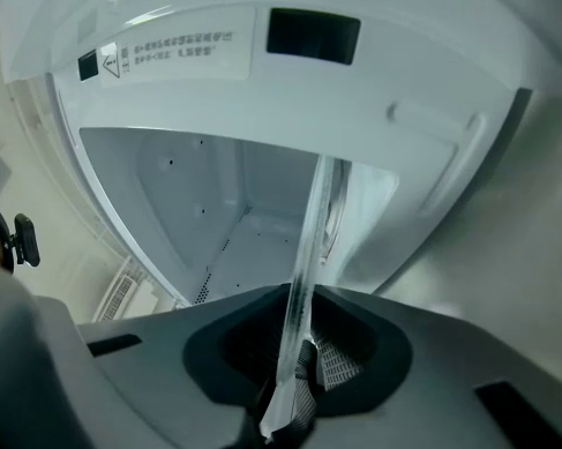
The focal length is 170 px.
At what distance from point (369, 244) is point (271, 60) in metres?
0.078

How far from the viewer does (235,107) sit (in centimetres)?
4.6

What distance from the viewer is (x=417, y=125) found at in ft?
0.117

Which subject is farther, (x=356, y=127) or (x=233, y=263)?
(x=233, y=263)

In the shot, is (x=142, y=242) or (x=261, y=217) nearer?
(x=142, y=242)

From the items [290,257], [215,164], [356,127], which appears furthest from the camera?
[290,257]

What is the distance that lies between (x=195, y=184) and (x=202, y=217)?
61 millimetres

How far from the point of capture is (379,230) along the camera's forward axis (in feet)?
0.217

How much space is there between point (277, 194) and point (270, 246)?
11.9cm

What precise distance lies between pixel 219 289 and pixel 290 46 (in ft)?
1.078

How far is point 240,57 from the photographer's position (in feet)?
0.114

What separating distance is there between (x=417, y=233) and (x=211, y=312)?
98 mm

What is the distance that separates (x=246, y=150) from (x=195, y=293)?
0.277 meters

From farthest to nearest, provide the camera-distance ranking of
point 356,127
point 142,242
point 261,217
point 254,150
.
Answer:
point 261,217 → point 254,150 → point 142,242 → point 356,127

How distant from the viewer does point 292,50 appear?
3.1cm

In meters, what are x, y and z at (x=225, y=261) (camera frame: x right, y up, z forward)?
(-0.108, -0.072, 0.336)

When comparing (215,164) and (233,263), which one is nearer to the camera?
(215,164)

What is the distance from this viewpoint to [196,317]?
0.070m

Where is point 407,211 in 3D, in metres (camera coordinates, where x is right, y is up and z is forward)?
(0.048, 0.004, 0.056)

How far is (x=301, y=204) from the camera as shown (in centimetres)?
41.1

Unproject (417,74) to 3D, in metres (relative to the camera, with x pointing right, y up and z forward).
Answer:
(0.034, 0.038, 0.027)

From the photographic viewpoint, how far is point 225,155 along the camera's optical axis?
292 millimetres

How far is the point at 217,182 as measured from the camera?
312 mm
